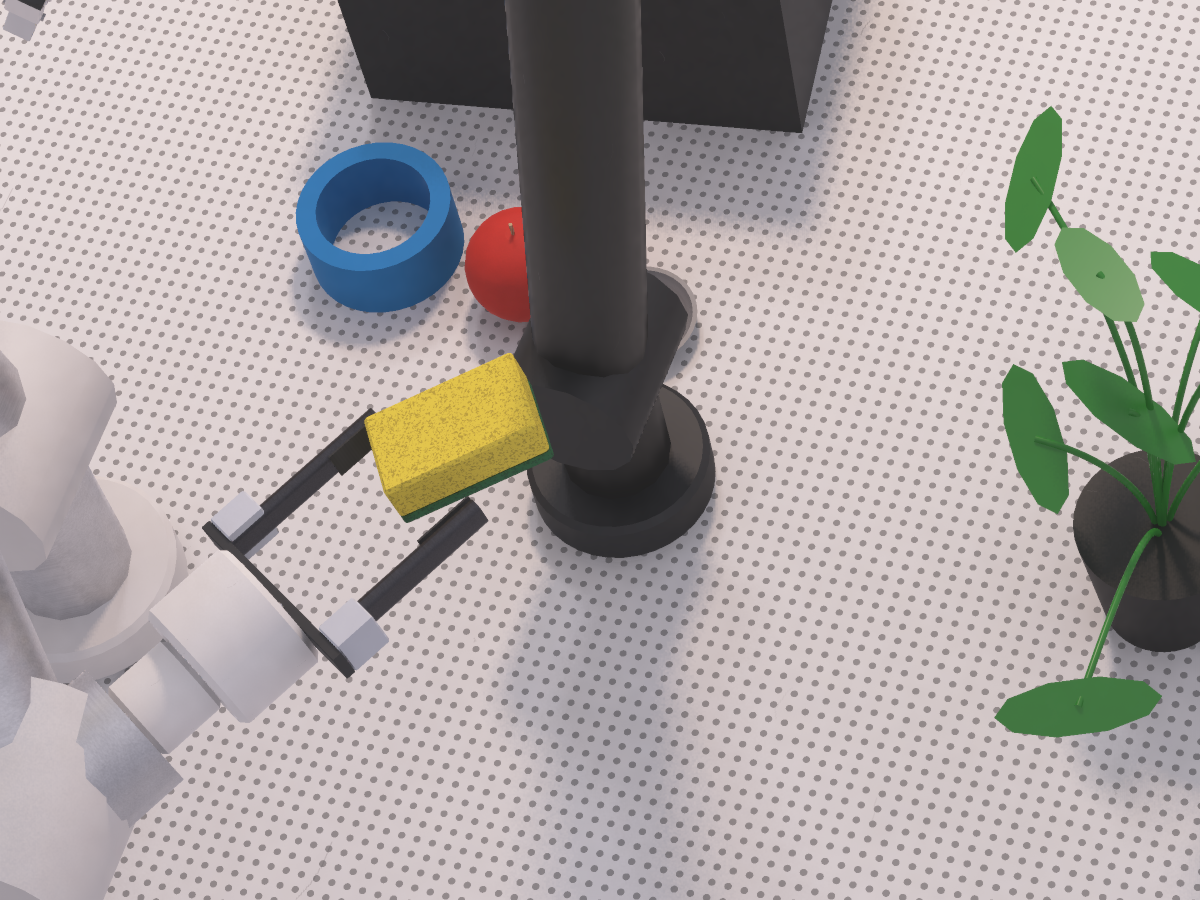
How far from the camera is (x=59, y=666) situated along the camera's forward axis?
2000 mm

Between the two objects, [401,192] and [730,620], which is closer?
[730,620]

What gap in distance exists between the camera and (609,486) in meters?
1.98

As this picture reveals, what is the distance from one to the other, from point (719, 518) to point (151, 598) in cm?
35.2

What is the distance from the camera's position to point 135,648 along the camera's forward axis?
6.590ft

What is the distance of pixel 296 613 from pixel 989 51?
0.71m

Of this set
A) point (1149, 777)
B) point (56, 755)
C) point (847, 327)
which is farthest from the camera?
point (847, 327)

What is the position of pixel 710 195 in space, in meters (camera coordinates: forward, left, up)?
(2.143, -0.072, 0.167)

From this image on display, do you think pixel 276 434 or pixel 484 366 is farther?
pixel 276 434

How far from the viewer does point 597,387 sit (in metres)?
1.87

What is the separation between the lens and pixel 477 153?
7.189ft

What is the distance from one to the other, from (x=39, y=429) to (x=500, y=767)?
1.109 feet

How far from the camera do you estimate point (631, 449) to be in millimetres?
1894

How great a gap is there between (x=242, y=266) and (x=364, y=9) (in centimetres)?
18.8

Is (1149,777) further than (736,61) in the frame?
No

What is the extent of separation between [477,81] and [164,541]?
39.2cm

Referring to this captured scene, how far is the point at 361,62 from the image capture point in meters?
2.20

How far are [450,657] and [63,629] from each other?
23.8 centimetres

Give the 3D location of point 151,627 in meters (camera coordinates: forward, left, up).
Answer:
(2.008, 0.275, -0.109)

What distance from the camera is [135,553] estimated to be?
202.3 centimetres

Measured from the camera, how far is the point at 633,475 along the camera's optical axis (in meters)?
1.97

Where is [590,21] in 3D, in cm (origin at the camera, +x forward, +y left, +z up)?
(157.9, 0.5, 20.7)

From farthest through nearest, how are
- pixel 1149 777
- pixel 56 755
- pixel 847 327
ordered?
pixel 847 327 → pixel 1149 777 → pixel 56 755
